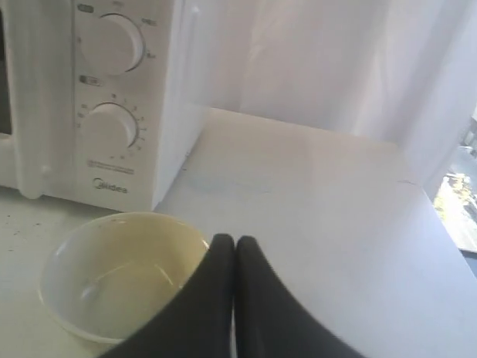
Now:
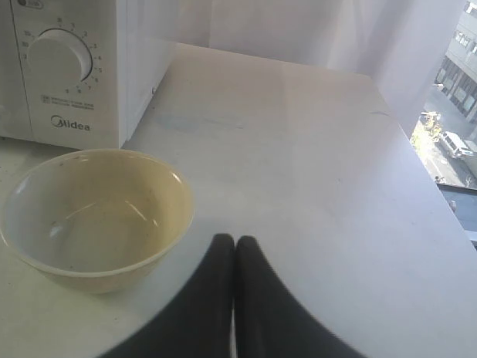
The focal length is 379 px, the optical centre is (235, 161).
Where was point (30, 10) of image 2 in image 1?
[89, 87]
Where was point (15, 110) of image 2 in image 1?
[61, 171]
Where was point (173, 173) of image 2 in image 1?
[202, 241]
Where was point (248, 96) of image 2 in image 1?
[276, 161]
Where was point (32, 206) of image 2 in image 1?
[69, 267]
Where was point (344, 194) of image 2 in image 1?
[371, 269]
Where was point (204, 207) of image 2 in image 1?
hidden
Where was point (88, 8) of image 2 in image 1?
[138, 87]
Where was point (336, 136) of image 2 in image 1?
[362, 206]
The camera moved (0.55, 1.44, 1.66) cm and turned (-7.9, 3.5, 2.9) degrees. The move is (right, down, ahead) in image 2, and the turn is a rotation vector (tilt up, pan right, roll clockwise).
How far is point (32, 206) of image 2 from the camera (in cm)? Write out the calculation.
Match in image 1: (69, 267)
Lens distortion: small
Corrected for the turn = (69, 267) rotated by (7.9, -3.5, -2.9) degrees = (50, 223)
Disparity in x = 50 - 32 = 18 px
Pixels from centre = 50 - 235 = -185 px
Depth = (focal length * move right - pixels from centre * move ahead) / disparity = (379 * 0.55 - (-185) * 1.66) / 18 = (208.45 - (-307.1)) / 18 = 515.55 / 18 = 28.6 cm
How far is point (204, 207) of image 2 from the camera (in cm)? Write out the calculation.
Match in image 1: hidden, so can't triangulate
Depth: about 37.2 cm
